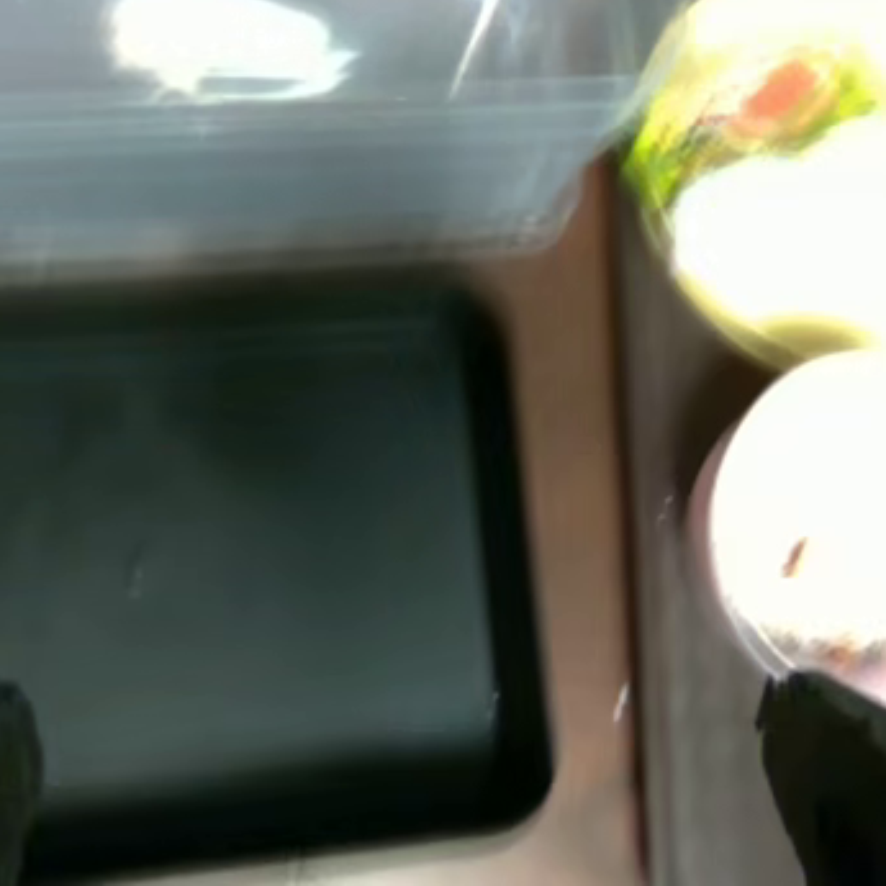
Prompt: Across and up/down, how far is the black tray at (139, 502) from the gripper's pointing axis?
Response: Go 9 centimetres left and 8 centimetres down.

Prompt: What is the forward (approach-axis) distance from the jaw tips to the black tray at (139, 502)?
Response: Approx. 19 centimetres.

